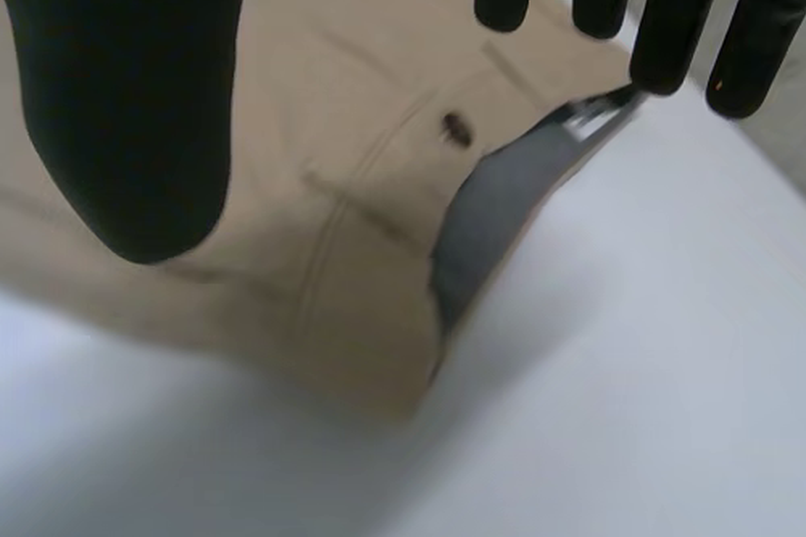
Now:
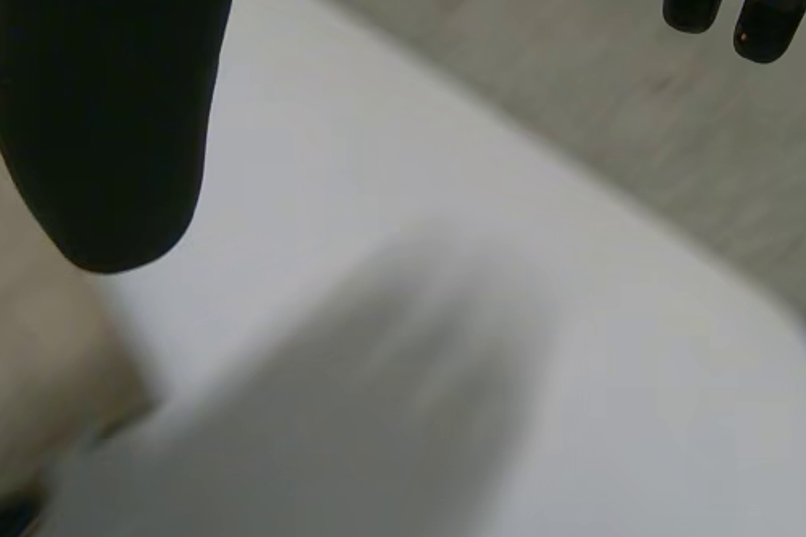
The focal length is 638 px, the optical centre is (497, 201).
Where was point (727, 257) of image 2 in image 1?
out of view
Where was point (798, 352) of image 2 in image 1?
out of view
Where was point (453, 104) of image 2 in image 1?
[761, 169]
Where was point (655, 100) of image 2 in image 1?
out of view
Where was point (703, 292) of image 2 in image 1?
out of view
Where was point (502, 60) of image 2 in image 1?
out of view
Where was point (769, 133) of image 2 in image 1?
out of view
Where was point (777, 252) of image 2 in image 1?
out of view
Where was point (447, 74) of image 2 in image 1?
[757, 137]
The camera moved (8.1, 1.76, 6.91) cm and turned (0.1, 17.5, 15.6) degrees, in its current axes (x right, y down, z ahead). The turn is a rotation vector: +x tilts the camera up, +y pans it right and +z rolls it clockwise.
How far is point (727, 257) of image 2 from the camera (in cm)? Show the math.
In image 1: out of view, so can't triangulate
Depth ≈ 60.2 cm
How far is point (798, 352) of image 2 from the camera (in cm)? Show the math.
In image 1: out of view, so can't triangulate
Depth ≈ 55.7 cm
